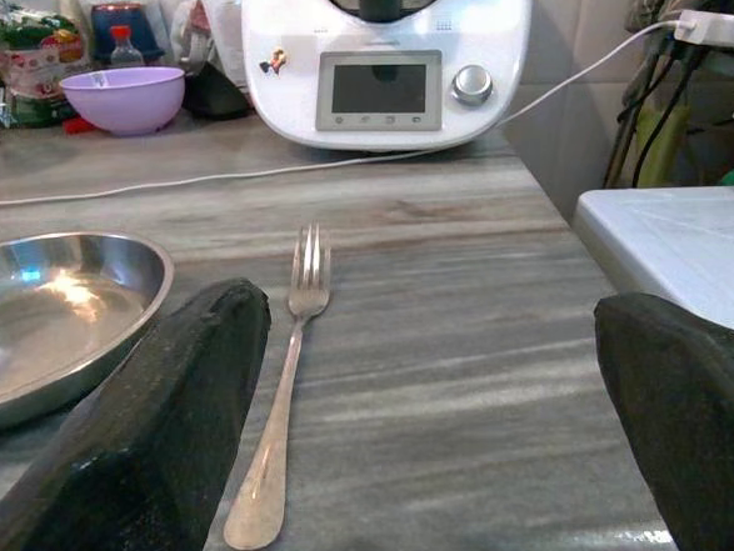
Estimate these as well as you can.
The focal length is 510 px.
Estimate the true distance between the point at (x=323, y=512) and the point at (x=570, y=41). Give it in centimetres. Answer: 75.5cm
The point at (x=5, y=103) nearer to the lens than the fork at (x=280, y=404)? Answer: No
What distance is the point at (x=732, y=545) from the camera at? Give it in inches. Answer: 2.5in
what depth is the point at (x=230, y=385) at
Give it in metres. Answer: 0.083m
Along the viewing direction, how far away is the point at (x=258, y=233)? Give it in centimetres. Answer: 37.3cm
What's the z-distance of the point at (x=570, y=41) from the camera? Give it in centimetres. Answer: 72.2cm
